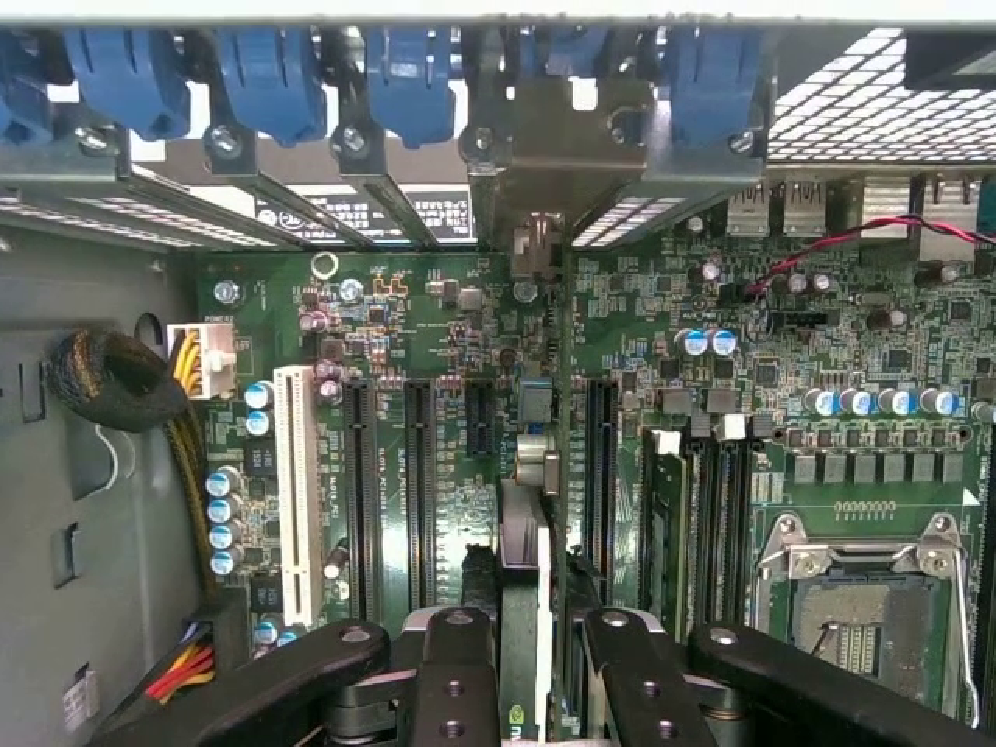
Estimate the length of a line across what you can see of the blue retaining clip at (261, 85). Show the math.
Actual size: about 1.2 cm
Edge pixels: (228, 93), (316, 72)
Size in pixels = sqrt((316 - 228)^2 + (93 - 72)^2) = 90 px
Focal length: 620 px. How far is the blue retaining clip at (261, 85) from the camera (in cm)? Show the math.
Depth = focal length * actual size / size in pixels = 620 * 1.2 / 90 = 8.3 cm
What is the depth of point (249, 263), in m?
0.204
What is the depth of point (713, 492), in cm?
21.1
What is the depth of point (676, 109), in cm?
8.7
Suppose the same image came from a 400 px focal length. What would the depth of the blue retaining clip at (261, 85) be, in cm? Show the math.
Depth = focal length * actual size / size in pixels = 400 * 1.2 / 90 = 5.3 cm
